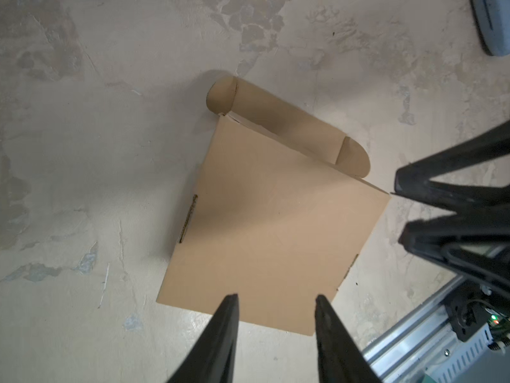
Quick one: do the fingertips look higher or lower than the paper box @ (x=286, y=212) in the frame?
The fingertips are lower in the frame.

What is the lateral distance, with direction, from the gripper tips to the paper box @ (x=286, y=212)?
Just about 1.0 cm right.

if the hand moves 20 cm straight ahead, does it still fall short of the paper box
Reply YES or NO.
NO

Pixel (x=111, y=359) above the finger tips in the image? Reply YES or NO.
NO.

